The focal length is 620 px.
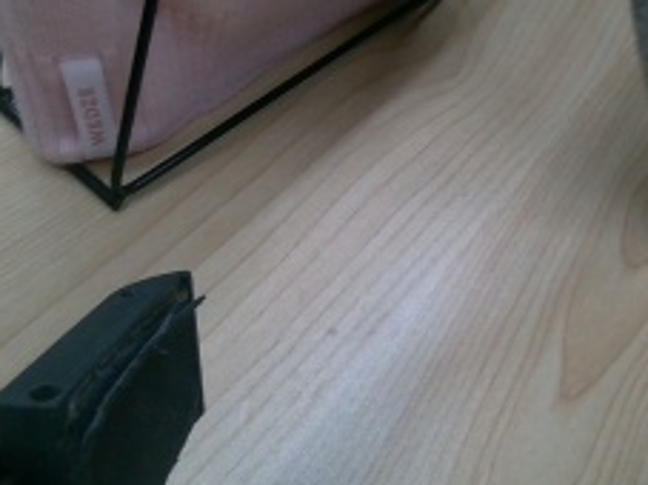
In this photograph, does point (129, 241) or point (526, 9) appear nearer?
point (129, 241)

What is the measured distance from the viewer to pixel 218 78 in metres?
0.219

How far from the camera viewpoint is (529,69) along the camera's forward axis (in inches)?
9.95

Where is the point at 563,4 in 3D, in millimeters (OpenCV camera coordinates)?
(111, -110, 282)

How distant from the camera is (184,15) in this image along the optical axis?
0.188 m

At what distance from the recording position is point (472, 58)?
0.255 m

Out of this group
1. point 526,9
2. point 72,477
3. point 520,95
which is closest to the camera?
point 72,477

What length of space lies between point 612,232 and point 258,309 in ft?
0.399

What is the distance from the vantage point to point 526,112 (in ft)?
0.778

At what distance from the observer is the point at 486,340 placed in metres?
0.178

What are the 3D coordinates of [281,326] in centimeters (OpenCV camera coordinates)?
(-1.2, 2.4, 17.9)

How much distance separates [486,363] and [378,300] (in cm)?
3.7

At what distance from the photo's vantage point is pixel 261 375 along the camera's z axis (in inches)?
6.69

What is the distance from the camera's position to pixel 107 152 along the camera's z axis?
20.0cm

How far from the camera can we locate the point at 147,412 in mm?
81

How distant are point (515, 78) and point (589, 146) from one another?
0.043 m

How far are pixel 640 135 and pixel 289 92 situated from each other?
13.7 cm

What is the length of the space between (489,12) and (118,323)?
0.806ft

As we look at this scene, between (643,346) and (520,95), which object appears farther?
(520,95)

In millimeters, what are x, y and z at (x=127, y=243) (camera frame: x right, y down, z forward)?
(-59, 1, 194)

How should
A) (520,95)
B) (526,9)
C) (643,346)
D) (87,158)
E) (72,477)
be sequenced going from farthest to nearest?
(526,9)
(520,95)
(87,158)
(643,346)
(72,477)

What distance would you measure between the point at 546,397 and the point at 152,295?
0.122 meters

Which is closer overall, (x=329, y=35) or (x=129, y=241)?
(x=129, y=241)
